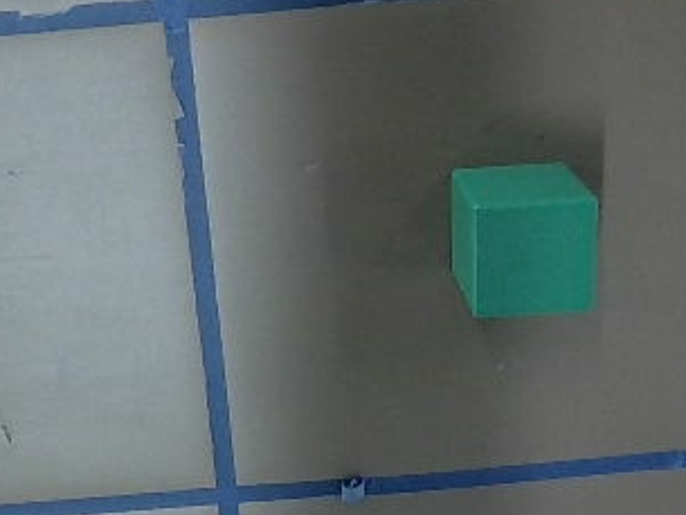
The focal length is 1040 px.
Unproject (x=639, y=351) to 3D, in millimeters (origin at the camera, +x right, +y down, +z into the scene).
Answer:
(137, 44, 503)

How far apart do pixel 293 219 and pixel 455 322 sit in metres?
0.091

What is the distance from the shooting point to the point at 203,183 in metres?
0.454

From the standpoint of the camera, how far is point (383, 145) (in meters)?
0.454

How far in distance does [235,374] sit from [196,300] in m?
0.042

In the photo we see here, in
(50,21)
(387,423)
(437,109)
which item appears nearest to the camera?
(50,21)

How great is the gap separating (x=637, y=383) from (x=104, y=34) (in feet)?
0.964

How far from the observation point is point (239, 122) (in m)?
0.444

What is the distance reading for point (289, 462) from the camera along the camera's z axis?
20.11 inches

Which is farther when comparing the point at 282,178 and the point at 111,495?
the point at 111,495

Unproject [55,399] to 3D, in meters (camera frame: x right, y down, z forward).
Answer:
(-0.137, 0.068, 0.488)

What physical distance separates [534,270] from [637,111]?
0.295 ft

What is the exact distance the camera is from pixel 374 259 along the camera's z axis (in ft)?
1.555

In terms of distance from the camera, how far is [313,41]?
0.434 m

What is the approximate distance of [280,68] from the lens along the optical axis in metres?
0.437

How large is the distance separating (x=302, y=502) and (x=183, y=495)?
5.9cm

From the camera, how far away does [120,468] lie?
0.505 metres

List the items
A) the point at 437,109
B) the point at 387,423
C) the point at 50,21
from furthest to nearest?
the point at 387,423
the point at 437,109
the point at 50,21

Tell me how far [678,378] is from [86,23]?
317 mm

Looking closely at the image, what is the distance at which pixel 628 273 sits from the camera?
1.597ft

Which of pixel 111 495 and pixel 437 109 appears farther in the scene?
pixel 111 495

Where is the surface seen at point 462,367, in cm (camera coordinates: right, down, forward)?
(5.5, 5.2, 49.9)
